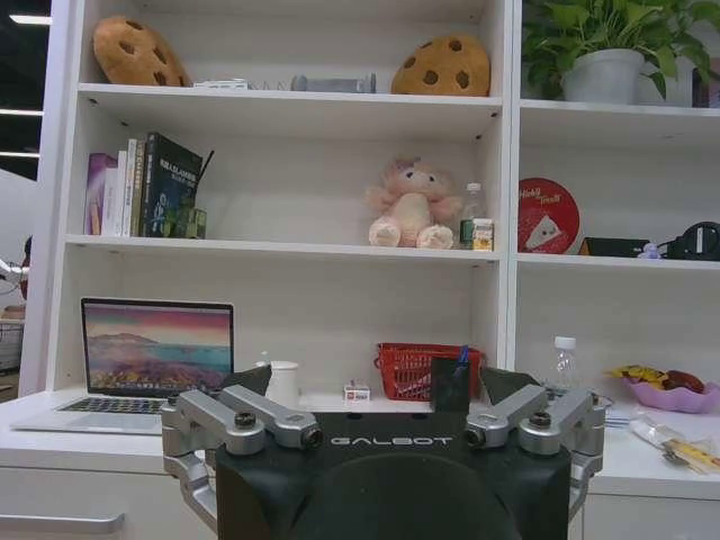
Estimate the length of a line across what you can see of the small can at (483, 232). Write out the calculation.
True size ≈ 7.5 cm
Endpoints: (483, 218), (483, 251)
Size in pixels = 251 - 218 = 33 px
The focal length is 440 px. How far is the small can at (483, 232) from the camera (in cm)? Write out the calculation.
Depth = focal length · true size / size in pixels = 440 · 7.5 / 33 = 100.0 cm
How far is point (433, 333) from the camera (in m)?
1.187
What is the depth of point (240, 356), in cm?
118.2
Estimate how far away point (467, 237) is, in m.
1.060
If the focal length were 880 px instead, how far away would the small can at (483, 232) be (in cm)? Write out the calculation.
Depth = focal length · true size / size in pixels = 880 · 7.5 / 33 = 200.0 cm
